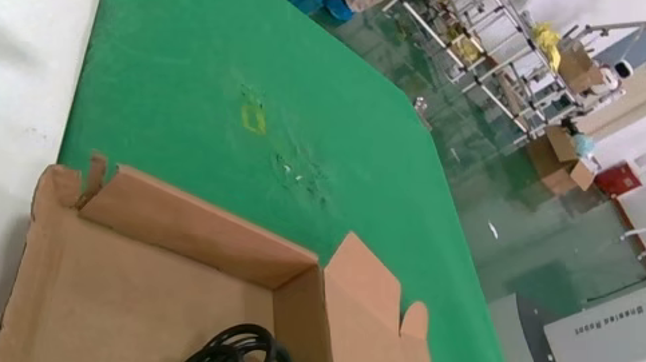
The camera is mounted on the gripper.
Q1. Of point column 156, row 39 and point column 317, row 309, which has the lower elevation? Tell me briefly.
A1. Point column 156, row 39 is lower.

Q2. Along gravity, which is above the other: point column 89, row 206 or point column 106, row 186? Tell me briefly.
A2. It's point column 106, row 186.

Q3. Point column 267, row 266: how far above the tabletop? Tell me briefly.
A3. Its height is 2.9 centimetres.

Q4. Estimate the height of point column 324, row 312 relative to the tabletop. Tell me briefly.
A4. Its height is 5.1 centimetres.

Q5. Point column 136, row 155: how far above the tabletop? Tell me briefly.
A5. It's 0.0 centimetres up.

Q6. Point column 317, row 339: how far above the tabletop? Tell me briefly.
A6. Its height is 4.3 centimetres.

